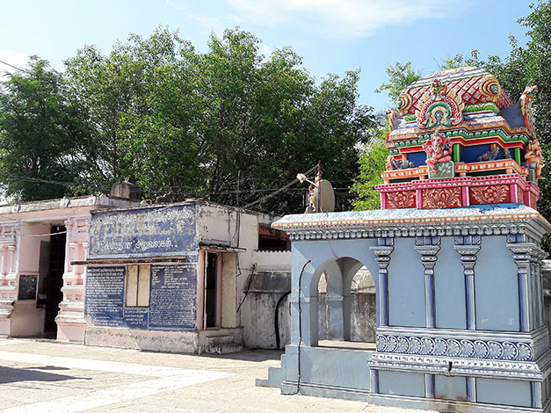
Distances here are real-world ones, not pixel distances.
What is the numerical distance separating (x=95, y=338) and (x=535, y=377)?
13.1 meters

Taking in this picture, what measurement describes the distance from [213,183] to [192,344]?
42.5 feet

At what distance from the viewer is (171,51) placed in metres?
30.2

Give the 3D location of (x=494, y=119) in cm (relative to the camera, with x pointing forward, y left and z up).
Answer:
(827, -337, 135)

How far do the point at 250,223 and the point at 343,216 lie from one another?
8835 millimetres

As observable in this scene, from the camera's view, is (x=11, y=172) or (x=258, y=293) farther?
(x=11, y=172)

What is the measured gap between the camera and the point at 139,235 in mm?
16249

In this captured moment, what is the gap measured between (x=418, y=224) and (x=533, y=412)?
2.91m

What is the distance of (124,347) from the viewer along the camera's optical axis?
15822 mm

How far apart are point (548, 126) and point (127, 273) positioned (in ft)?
51.9

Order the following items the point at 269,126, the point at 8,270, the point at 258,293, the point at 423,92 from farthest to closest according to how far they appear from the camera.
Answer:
1. the point at 269,126
2. the point at 8,270
3. the point at 258,293
4. the point at 423,92

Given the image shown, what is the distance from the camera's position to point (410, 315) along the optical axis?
8.09 m

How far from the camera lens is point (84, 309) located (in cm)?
1688

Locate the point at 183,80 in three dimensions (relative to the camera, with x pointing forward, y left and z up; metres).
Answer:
(25.95, 4.56, 6.23)

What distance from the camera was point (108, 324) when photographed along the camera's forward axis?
1626cm

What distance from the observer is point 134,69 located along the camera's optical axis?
27.8 m

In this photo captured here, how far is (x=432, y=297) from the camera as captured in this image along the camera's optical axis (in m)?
7.97

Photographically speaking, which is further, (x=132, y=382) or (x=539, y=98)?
(x=539, y=98)

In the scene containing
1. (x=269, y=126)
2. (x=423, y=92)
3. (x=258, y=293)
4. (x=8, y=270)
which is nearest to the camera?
(x=423, y=92)

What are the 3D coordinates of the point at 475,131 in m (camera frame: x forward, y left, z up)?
(8.38, -3.13, 1.18)

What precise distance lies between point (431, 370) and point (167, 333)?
30.5ft

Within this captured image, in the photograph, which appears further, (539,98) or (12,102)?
(12,102)

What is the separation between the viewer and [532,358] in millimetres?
7222
